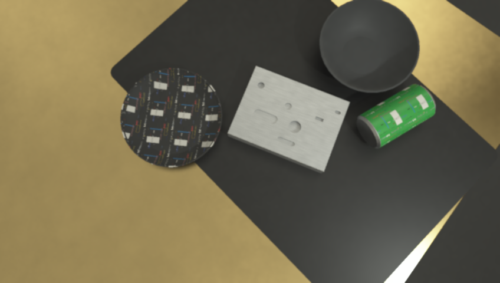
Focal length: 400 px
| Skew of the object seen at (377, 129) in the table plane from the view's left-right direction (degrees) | 30 deg |
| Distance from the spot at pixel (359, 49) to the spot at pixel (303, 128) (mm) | 196 mm |
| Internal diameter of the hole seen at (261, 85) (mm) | 12 mm |
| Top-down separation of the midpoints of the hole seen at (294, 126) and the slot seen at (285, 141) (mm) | 31 mm |
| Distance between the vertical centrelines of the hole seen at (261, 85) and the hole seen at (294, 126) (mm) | 96 mm |
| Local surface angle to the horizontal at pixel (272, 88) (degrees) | 0 deg |
